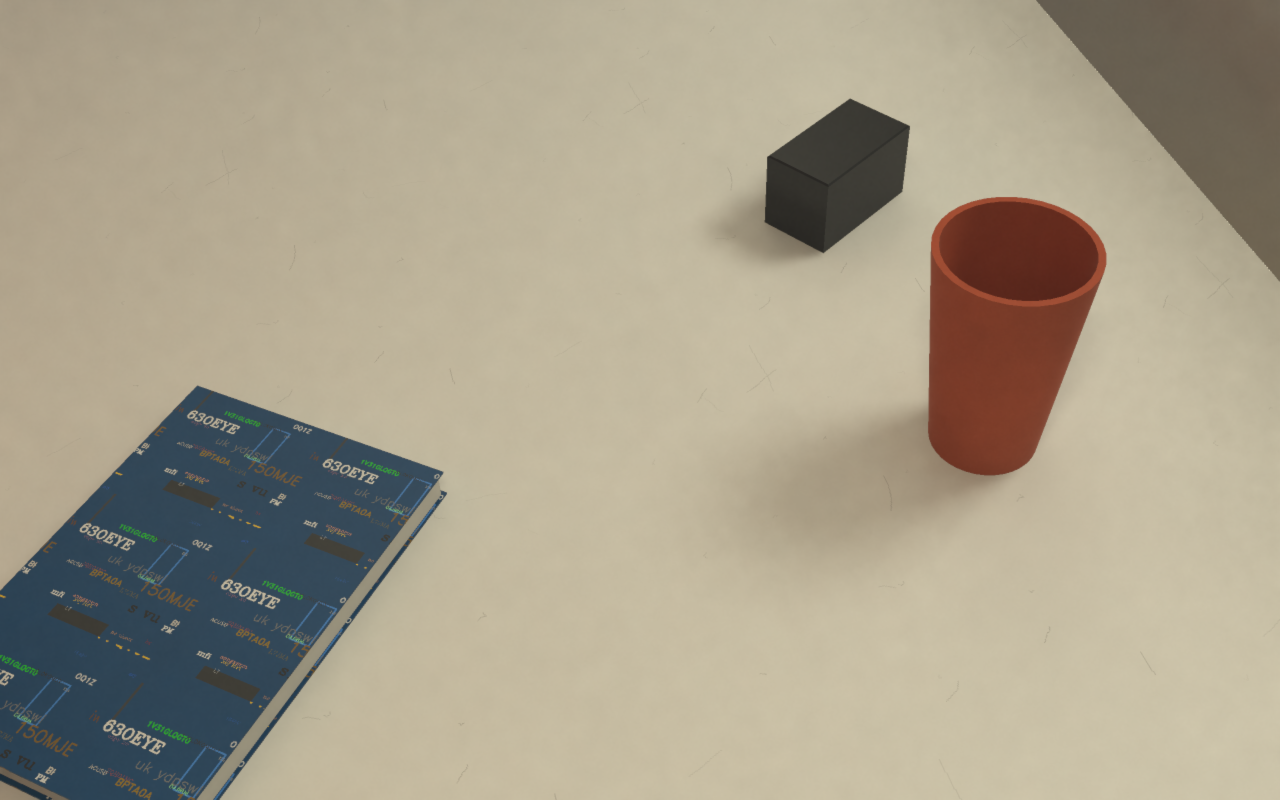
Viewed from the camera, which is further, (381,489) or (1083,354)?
(1083,354)

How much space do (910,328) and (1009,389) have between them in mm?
113

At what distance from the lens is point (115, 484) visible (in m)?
0.618

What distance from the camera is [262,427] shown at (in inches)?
25.14

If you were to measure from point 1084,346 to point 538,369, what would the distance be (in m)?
0.245

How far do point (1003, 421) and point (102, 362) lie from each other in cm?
40.0

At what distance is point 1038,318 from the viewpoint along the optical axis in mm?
553

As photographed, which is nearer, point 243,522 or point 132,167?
point 243,522

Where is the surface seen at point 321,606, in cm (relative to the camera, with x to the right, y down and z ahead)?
(-12.0, 7.8, 57.1)

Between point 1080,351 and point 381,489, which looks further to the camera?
point 1080,351

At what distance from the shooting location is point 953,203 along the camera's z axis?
2.480ft

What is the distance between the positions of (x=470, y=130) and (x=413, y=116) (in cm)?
3.5

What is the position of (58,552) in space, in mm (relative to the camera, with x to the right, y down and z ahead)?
(-228, 60, 593)

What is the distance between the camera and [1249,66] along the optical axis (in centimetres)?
87.5

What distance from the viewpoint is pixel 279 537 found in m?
0.595

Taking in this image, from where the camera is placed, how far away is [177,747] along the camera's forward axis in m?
0.529

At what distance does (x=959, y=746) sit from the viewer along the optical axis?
1.759 feet
